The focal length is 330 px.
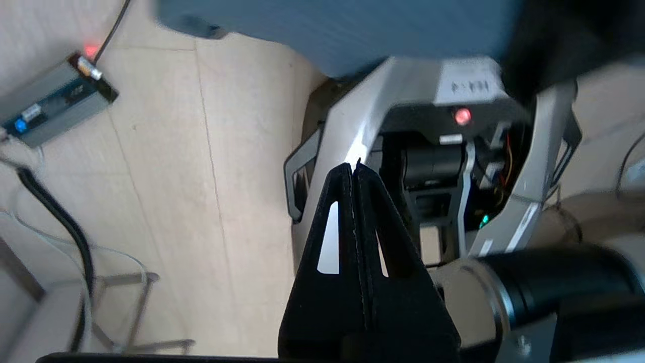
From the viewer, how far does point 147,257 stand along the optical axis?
1.003 meters

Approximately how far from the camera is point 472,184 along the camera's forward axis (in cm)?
74.2

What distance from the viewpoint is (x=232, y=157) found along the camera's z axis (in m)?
0.814

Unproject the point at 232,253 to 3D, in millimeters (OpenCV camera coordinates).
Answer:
(-285, 217, 1039)

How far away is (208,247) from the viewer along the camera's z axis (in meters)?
1.009

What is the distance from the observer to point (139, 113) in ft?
2.344

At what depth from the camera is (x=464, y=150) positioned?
2.096ft

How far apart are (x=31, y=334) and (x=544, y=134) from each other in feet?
4.472

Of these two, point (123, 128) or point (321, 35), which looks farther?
point (123, 128)

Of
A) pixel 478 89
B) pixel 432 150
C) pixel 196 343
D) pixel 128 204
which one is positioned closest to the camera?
pixel 478 89

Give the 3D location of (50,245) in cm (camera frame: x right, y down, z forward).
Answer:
(-77.1, 17.2, 92.0)

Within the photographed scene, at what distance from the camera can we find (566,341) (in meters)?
0.270

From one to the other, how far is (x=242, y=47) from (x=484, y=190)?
60.4 cm

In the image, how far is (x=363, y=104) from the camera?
50.0 cm

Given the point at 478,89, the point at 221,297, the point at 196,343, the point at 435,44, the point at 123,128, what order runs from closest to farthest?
the point at 435,44 → the point at 478,89 → the point at 123,128 → the point at 221,297 → the point at 196,343

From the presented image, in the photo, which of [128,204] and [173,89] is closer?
[173,89]

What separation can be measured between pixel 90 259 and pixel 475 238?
3.371 ft

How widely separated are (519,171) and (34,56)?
964 millimetres

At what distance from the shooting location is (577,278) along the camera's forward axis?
35.0 centimetres

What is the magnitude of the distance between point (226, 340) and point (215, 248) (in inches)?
23.25

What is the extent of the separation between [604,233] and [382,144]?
1082 millimetres

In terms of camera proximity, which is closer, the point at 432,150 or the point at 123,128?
the point at 432,150

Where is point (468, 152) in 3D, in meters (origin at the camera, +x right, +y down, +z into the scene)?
(0.286, -0.064, 0.641)
